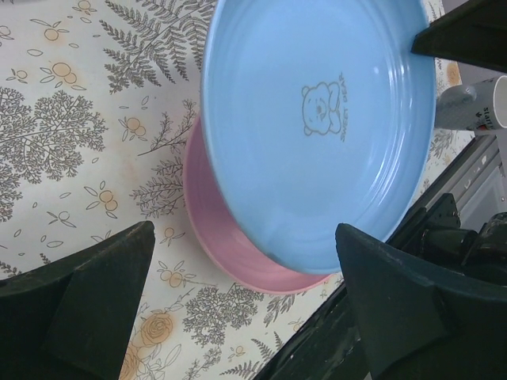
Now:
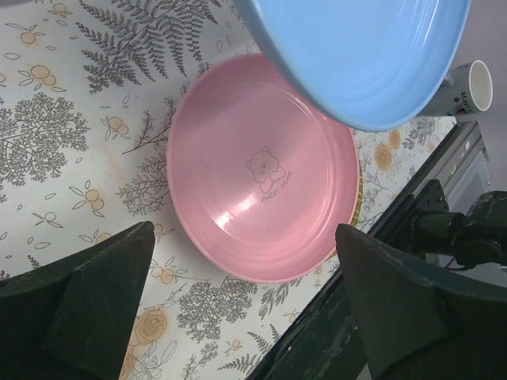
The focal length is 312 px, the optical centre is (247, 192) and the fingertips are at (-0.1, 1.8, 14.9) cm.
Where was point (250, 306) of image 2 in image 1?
[256, 313]
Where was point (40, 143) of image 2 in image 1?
[58, 142]
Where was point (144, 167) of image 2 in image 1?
[159, 170]
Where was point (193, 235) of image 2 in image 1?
[203, 240]
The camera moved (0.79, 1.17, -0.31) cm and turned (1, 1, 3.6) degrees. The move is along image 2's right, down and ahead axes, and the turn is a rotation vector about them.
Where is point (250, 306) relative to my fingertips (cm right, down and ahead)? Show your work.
Match in image 1: (256, 313)
Lens distortion: small
Corrected for the turn = (256, 313) rotated by (-1, -1, -3.6) degrees = (258, 319)
Shift in y = 319 − 306 = 13 px
Pixels from centre = 319 − 192 = 127 px
Depth = (focal length × move down − pixels from centre × move ahead) ÷ shift = (312 × 1.17 − 127 × (-0.31)) ÷ 13 = (365.04 − (-39.37)) ÷ 13 = 404.41 ÷ 13 = 31.1 cm
Right of the camera = (x − centre x) × depth ÷ focal length = (250 − 247) × 31.1 ÷ 312 = 0.3 cm
Down from the camera = (y − centre y) × depth ÷ focal length = (306 − 192) × 31.1 ÷ 312 = 11.4 cm
From the fingertips = (right, down, depth) − fingertips = (0.3, 11.4, 31.1) − (-0.1, 1.8, 14.9) = (0.4, 9.6, 16.2) cm
If I closed now, would that point be between the fingertips? no
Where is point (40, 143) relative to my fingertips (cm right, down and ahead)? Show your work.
Match in image 1: (58, 142)
Lens distortion: small
Corrected for the turn = (58, 142) rotated by (-1, -1, -3.6) degrees = (48, 159)
Shift in y = 159 − 143 = 16 px
Pixels from centre = 159 − 192 = -33 px
Depth = (focal length × move down − pixels from centre × move ahead) ÷ shift = (312 × 1.17 − (-33) × (-0.31)) ÷ 16 = (365.04 − 10.23) ÷ 16 = 354.81 ÷ 16 = 22.2 cm
Right of the camera ≈ -14.9 cm
Down from the camera ≈ -3.6 cm
From the fingertips = (right, down, depth) − fingertips = (-14.9, -3.6, 22.2) − (-0.1, 1.8, 14.9) = (-14.8, -5.4, 7.3) cm
If I closed now, would that point be between the fingertips? no
